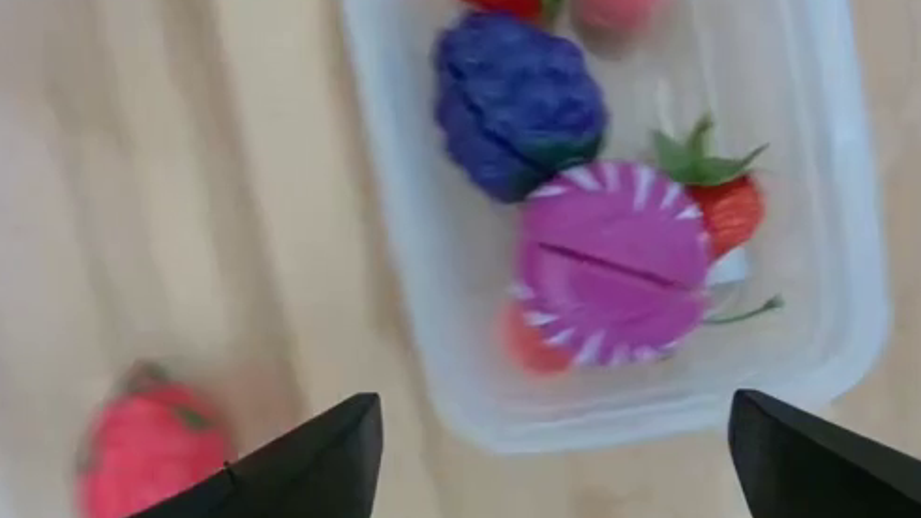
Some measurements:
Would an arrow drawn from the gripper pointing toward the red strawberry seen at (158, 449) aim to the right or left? left
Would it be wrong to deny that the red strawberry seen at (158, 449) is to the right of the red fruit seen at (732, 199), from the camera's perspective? no
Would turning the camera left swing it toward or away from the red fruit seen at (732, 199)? away from
